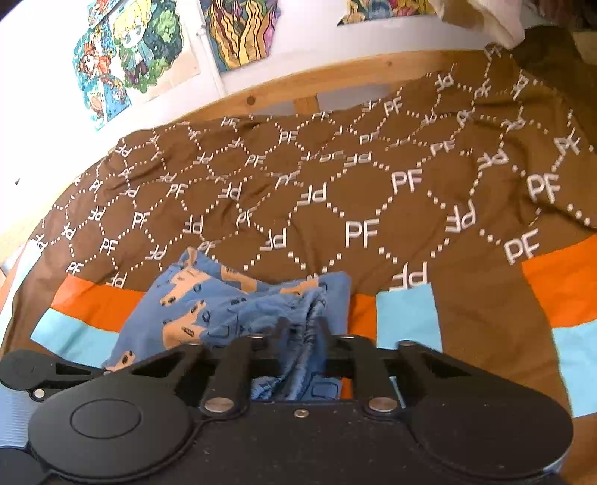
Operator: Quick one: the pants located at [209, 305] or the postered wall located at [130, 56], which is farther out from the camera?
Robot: postered wall
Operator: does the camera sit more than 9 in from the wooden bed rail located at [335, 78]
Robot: yes
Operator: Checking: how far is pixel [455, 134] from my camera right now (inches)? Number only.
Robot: 10.9
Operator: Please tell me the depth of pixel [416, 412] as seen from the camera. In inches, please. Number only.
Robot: 2.0
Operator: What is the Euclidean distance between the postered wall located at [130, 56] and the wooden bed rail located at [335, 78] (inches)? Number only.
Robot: 23.8
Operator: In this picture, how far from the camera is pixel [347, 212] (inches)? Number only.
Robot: 10.8
